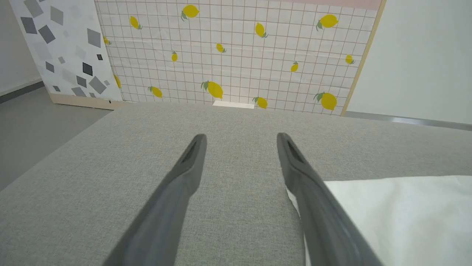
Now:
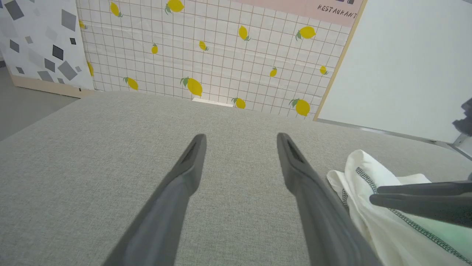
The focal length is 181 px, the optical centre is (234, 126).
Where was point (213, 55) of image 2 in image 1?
[231, 57]
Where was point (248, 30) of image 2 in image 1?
[265, 26]
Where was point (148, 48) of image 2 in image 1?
[168, 56]
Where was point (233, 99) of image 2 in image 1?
[255, 99]
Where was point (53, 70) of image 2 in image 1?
[85, 86]
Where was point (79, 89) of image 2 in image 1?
[109, 101]
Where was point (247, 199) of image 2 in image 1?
[279, 210]
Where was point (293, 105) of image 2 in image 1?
[318, 99]
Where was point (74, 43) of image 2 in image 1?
[101, 58]
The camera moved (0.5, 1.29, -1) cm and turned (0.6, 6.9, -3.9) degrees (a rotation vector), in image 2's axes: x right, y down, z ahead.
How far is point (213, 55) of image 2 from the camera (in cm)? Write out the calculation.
Match in image 1: (231, 57)
Lens distortion: small
Without the rotation = (231, 57) rotated by (-0.6, -6.9, 3.9) degrees = (214, 58)
Parallax in y = 58 - 55 = 3 px, too small to triangulate
Estimated depth ≈ 88.1 cm
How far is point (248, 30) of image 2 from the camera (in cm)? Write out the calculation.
Match in image 1: (265, 26)
Lens distortion: small
Without the rotation = (265, 26) rotated by (-0.6, -6.9, 3.9) degrees = (249, 32)
Parallax in y = 32 - 30 = 2 px, too small to triangulate
Estimated depth ≈ 81.3 cm
